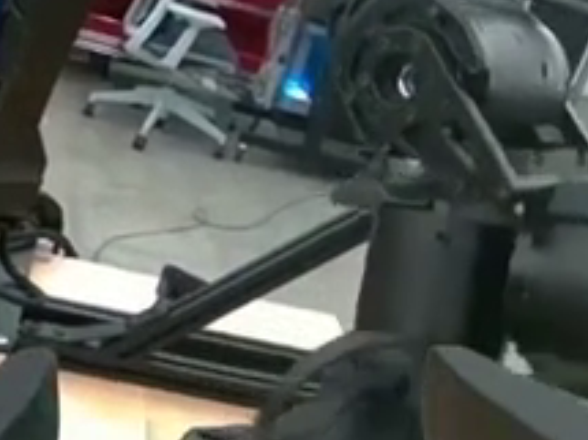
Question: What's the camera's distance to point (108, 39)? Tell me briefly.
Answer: It's about 402.6cm away.

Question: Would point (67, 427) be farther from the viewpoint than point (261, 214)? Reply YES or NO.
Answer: NO

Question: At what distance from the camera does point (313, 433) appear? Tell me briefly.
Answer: 29.4cm, roughly.

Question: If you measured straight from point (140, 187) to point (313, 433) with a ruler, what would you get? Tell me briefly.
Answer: approx 308.2cm

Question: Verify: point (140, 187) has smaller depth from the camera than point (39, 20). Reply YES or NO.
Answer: NO

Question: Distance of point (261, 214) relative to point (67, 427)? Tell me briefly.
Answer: I get 290.4cm.

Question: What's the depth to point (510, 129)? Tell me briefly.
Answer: Around 32.5cm.

